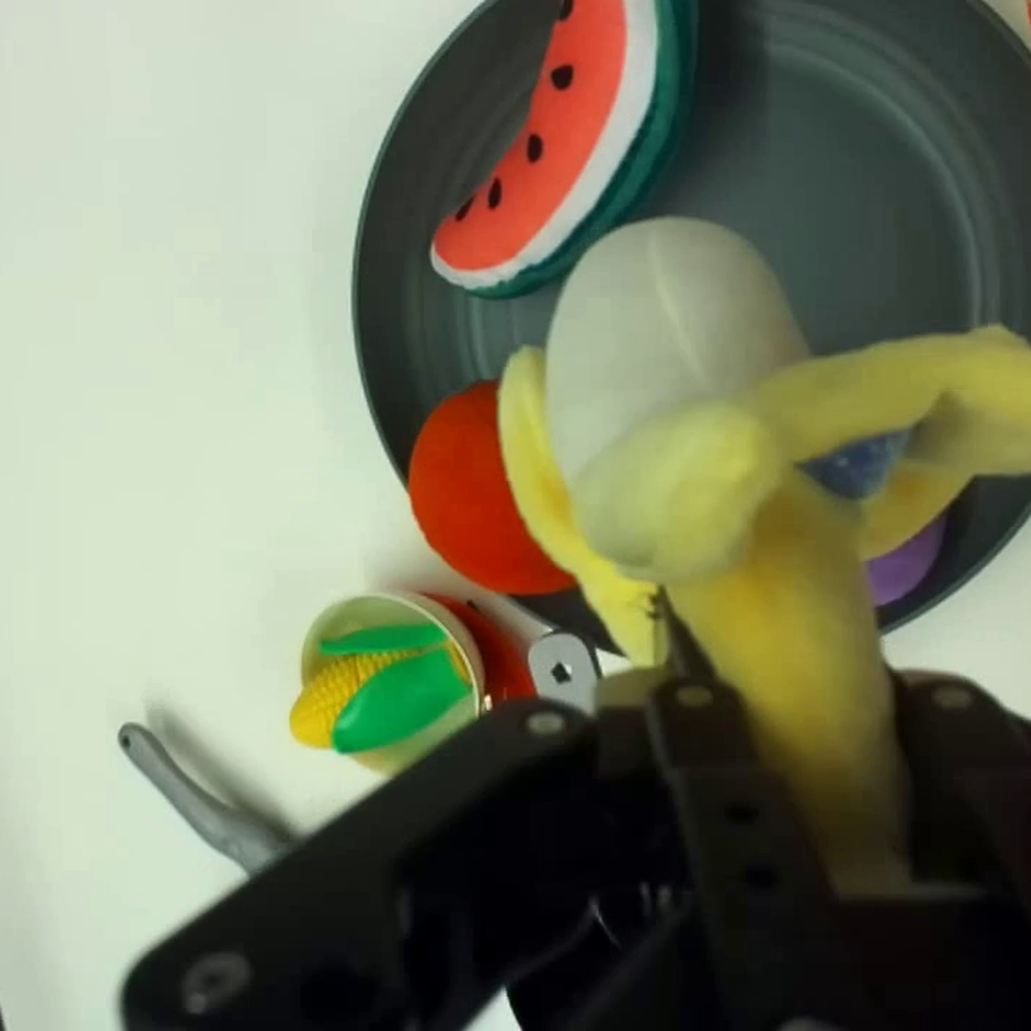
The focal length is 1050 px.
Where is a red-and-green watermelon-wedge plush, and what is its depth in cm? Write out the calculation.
Location: (570, 181)
Opposite edges: (529, 116), (652, 183)
Apparent size = √((652 - 529)² + (183 - 116)²) = 140 px
Physical size ≈ 4.5 cm
Distance from the camera = focal length · physical size / apparent size = 1050 · 4.5 / 140 = 33.8 cm
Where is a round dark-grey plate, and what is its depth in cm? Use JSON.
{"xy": [868, 145], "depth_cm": 34.4}
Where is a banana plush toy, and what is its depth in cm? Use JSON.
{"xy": [709, 448], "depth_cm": 12.7}
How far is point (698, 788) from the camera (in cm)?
10.1
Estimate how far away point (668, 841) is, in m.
0.105
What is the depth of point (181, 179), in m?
0.451
